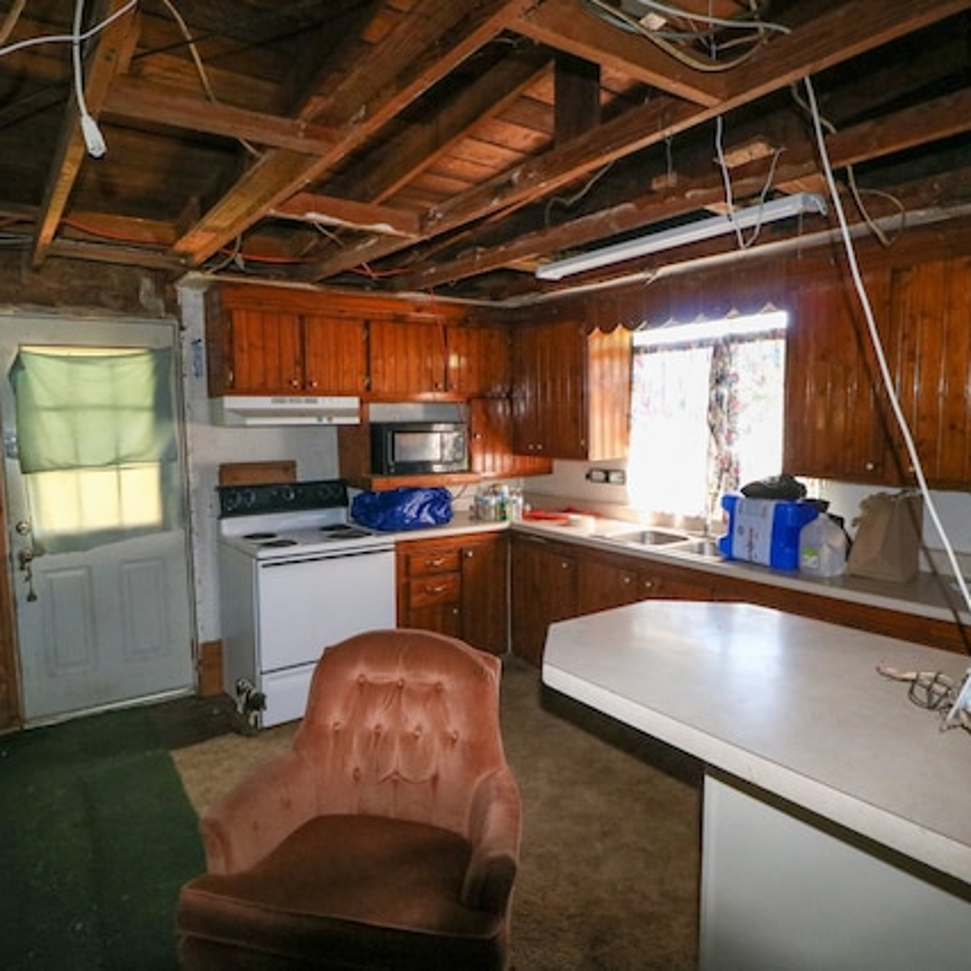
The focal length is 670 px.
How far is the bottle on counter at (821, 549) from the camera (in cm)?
306.1
